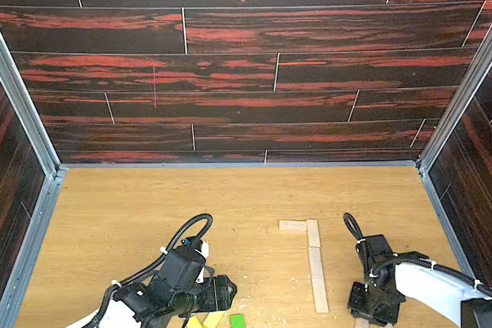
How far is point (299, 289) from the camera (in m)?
0.949
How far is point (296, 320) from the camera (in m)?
0.902
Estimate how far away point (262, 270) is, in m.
0.986
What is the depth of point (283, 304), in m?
0.935
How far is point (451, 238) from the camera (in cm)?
110.1
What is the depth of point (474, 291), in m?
0.520
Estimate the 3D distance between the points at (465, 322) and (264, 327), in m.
0.477
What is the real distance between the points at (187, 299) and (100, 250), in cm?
41.6
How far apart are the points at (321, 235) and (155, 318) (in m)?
0.588
